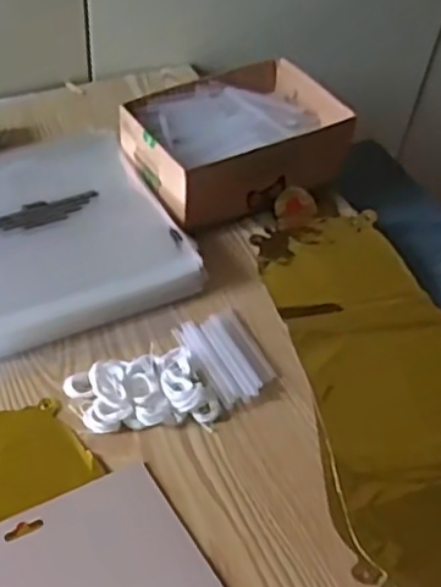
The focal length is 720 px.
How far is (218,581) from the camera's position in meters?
0.449

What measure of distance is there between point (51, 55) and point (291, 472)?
1.894 ft

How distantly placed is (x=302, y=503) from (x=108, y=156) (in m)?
0.404

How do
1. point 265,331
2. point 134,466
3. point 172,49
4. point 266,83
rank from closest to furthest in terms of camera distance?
point 134,466, point 265,331, point 266,83, point 172,49

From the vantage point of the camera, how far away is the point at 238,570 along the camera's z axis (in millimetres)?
457

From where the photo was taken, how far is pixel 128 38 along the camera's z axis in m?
0.893

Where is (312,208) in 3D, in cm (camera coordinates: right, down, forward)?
(8.5, -7.8, 73.1)

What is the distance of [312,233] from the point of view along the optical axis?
0.717 m

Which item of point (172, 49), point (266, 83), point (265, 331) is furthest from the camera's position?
point (172, 49)

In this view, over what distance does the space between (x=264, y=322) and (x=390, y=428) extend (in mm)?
135

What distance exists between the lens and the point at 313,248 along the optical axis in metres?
0.693

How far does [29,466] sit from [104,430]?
61 millimetres

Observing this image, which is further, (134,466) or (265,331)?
(265,331)

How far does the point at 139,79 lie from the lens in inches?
35.45

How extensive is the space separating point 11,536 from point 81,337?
18.9cm

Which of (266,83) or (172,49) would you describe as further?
(172,49)

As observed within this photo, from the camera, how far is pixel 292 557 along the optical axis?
469 mm

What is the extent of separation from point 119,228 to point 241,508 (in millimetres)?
289

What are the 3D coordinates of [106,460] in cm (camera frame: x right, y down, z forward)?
(-8.2, 12.1, 50.9)

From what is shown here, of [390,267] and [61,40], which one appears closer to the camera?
[390,267]

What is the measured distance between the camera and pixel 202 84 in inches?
29.29

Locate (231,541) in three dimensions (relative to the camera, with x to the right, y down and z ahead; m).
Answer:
(0.008, 0.167, 0.472)

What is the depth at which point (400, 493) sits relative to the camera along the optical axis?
518mm
